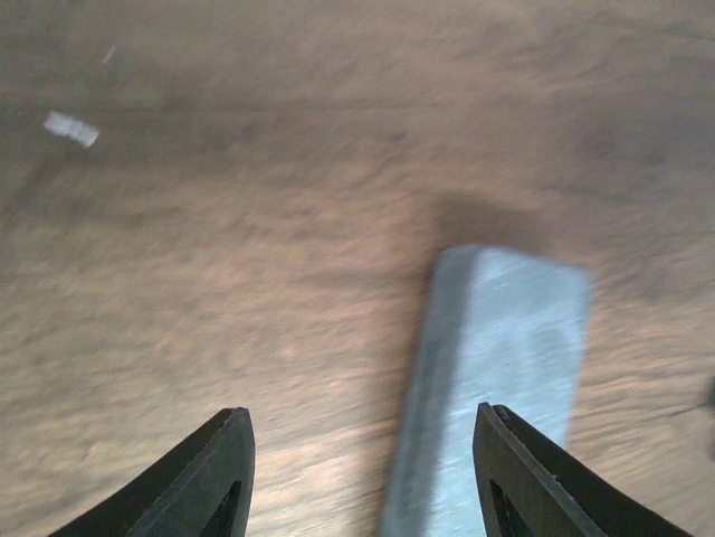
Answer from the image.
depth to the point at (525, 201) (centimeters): 22.1
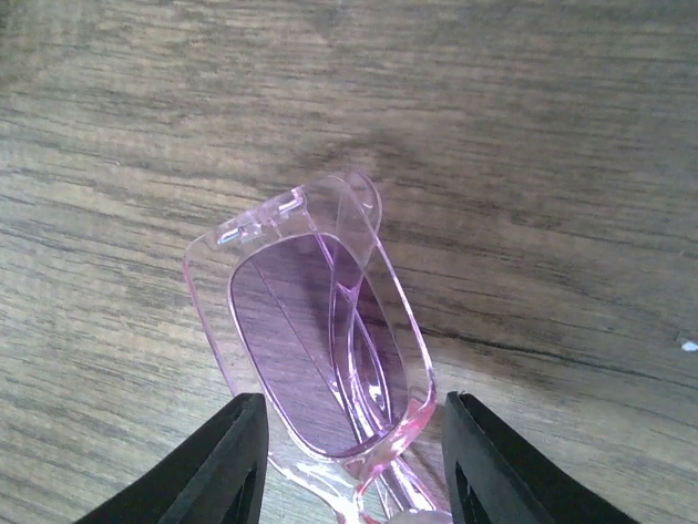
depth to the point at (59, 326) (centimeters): 15.2
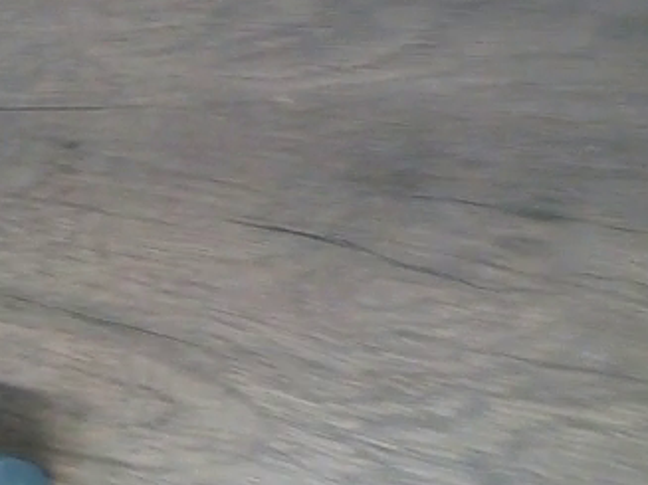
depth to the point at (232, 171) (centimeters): 26.7
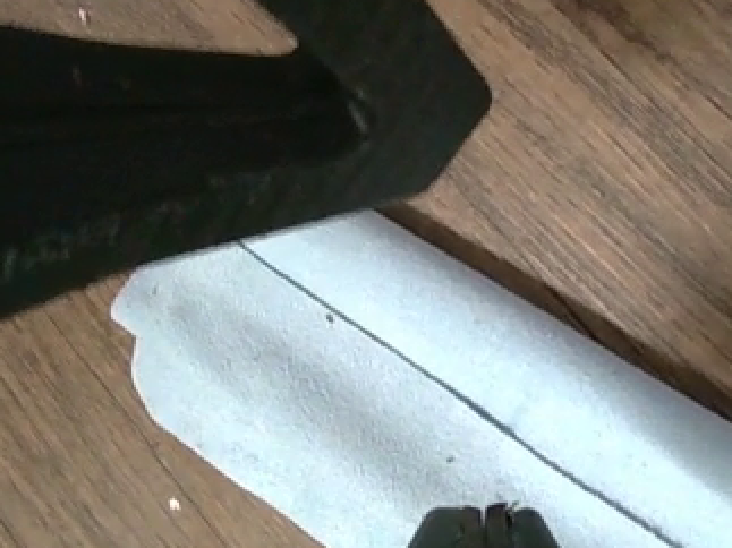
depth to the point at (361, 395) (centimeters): 14.5
